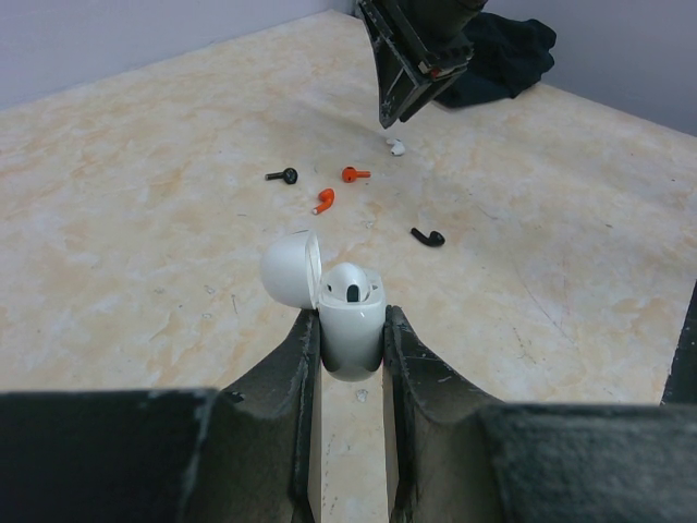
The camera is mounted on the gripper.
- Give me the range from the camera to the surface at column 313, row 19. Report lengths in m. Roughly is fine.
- It's 0.78 m away.
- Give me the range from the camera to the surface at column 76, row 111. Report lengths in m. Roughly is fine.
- It's 0.50 m away.
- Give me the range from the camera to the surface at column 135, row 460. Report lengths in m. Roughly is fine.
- It's 0.04 m away.
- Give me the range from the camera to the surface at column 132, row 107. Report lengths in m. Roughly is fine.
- It's 0.52 m away.
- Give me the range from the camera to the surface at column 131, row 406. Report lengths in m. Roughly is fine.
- It's 0.04 m away.
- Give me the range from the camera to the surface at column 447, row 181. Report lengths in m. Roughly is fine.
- It's 0.46 m away.
